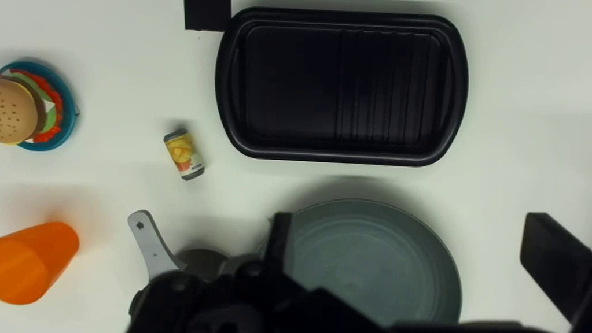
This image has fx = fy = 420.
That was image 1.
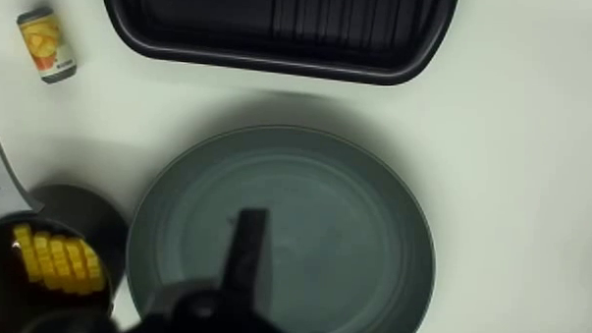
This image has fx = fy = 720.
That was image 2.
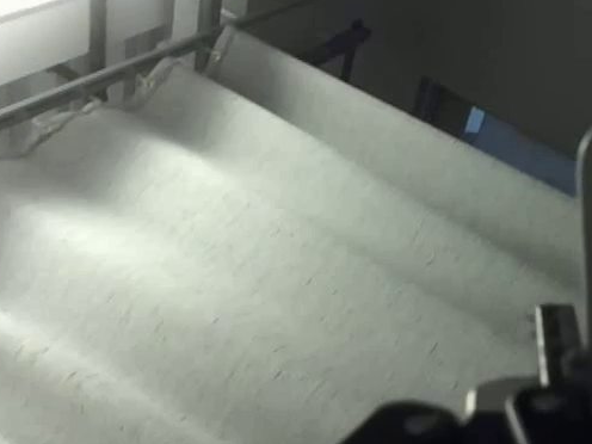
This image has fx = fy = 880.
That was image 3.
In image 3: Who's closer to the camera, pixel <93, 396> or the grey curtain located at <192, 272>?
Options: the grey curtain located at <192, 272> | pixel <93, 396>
pixel <93, 396>
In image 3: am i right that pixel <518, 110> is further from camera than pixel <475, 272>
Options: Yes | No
Yes
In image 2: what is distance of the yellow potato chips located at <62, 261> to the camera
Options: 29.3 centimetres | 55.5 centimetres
55.5 centimetres
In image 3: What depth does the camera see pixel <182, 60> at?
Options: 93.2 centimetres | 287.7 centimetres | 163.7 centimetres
287.7 centimetres
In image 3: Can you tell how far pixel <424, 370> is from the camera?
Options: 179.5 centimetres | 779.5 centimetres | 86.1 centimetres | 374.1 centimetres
179.5 centimetres
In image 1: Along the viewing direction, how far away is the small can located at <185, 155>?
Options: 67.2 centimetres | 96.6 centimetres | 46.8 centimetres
46.8 centimetres
